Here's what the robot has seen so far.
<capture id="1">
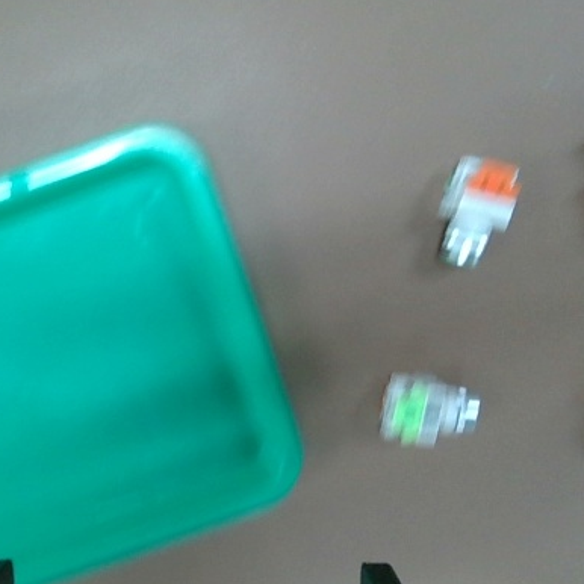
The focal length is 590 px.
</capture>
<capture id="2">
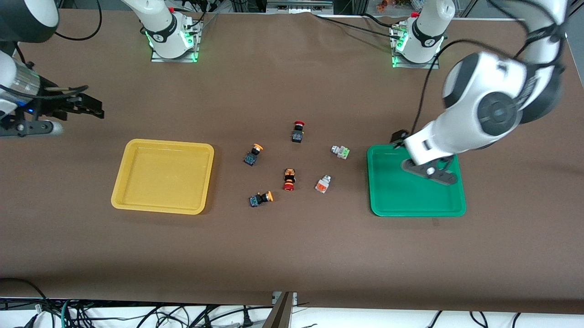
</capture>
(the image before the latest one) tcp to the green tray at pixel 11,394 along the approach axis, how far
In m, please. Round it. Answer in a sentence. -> Along the gripper's pointing direction, the green tray at pixel 11,394 lies ahead of the fingertips by 0.25 meters.
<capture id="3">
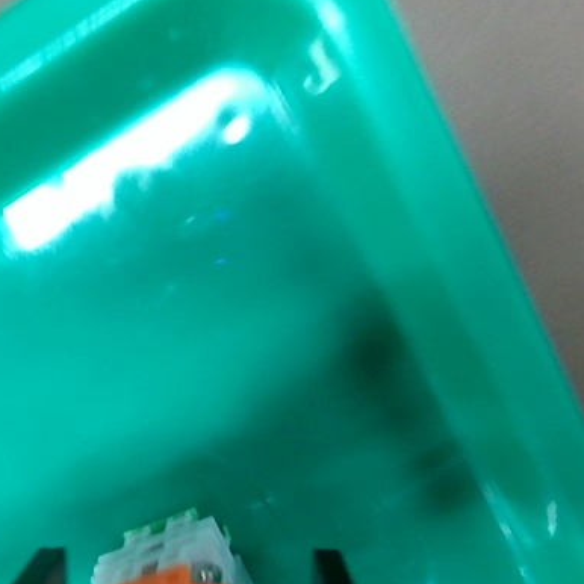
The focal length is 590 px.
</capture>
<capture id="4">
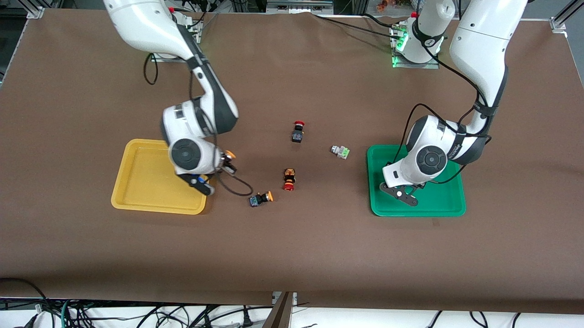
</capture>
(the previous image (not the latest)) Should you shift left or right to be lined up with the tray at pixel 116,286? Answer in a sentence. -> With the gripper as reference, the tray at pixel 116,286 sits to the left.
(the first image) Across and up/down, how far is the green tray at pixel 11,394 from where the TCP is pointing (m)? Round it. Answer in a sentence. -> To face the green tray at pixel 11,394 head-on, the hand should translate 0.14 meters left and 0.01 meters up.
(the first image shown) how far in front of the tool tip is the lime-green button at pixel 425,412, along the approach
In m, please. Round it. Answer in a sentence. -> Measured along the approach axis, the fingertips are short of the lime-green button at pixel 425,412 by 0.26 meters.
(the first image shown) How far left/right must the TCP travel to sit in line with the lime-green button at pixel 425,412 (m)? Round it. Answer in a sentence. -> Lining my fingers up with the lime-green button at pixel 425,412 takes a sideways move of 0.15 meters right.
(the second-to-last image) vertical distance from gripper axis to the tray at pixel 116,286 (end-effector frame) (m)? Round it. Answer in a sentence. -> The vertical component of the tray at pixel 116,286's offset from the gripper axis, in the wrist image, is 0.08 meters up.
